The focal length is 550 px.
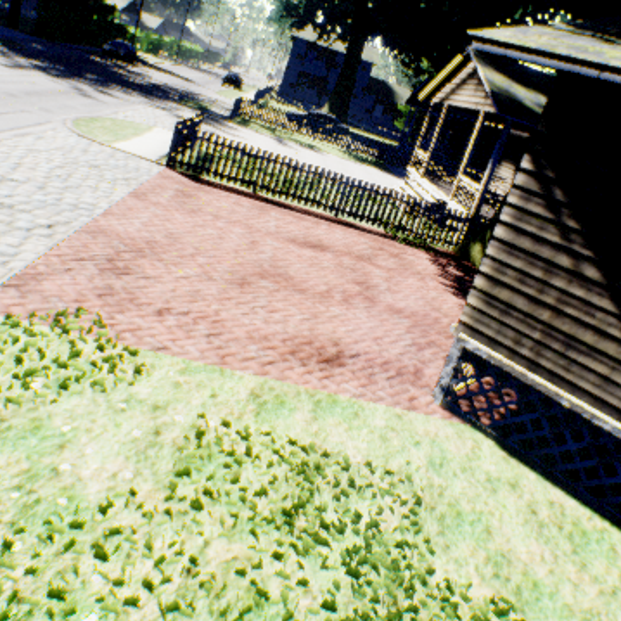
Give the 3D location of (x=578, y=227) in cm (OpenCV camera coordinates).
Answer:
(311, -97, 609)

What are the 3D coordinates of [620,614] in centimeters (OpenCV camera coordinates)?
(278, 267, 512)

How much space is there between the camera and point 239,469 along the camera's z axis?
5365 millimetres

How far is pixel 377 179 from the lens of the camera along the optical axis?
2745cm

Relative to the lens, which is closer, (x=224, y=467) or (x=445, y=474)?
(x=224, y=467)

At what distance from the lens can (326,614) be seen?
433 cm

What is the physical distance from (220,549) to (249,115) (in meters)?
37.2

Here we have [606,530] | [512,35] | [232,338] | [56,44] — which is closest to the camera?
[512,35]

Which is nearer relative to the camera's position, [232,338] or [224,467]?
[224,467]

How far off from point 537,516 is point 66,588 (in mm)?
4507

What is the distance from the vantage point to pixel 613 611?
16.8 ft

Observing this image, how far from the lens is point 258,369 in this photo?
711 cm

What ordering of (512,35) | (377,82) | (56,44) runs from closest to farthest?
(512,35)
(56,44)
(377,82)

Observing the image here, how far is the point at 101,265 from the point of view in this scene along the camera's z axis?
8499 mm

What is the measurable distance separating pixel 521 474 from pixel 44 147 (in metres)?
12.5

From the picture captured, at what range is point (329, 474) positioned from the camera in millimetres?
5712

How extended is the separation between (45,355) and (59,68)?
28.4 m

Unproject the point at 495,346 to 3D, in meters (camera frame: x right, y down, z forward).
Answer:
(2.36, 0.43, 6.96)

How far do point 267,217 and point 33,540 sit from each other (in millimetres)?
10527

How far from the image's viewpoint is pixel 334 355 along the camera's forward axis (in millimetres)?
8057

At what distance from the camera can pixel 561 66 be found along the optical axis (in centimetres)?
486

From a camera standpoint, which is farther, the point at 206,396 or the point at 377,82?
the point at 377,82

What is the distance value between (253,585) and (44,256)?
582 cm
